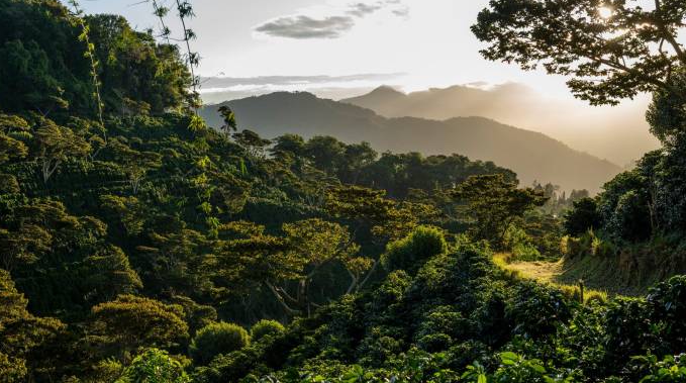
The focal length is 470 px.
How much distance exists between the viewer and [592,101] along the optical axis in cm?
1222

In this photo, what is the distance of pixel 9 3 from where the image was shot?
6079cm

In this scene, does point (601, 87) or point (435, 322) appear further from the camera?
point (601, 87)

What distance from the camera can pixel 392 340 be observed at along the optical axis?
9.63m

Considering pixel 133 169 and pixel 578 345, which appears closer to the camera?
pixel 578 345

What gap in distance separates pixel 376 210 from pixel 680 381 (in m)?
22.7

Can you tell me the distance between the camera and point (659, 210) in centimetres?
1256

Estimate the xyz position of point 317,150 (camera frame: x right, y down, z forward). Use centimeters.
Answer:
(-394, -646, 7322)

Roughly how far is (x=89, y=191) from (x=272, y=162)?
20.8m

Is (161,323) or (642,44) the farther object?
(161,323)

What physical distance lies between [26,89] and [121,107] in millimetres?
12149

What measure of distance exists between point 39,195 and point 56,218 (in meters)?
7.84

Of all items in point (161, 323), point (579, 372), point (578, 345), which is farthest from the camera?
point (161, 323)

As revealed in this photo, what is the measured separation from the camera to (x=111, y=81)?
2665 inches

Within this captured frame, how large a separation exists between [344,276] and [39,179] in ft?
79.8

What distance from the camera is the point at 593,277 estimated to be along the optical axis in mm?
13217

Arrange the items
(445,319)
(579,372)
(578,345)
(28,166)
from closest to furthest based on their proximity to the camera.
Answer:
(579,372)
(578,345)
(445,319)
(28,166)

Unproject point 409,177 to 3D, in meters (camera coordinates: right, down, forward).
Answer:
(11.01, -2.33, 77.38)

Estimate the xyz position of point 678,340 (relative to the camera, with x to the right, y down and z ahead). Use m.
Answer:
(3.19, 1.41, 4.44)

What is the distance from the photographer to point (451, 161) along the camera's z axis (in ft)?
259

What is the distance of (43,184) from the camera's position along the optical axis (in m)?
35.5

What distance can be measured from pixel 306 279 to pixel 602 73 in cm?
1859

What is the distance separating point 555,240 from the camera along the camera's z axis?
40209 mm
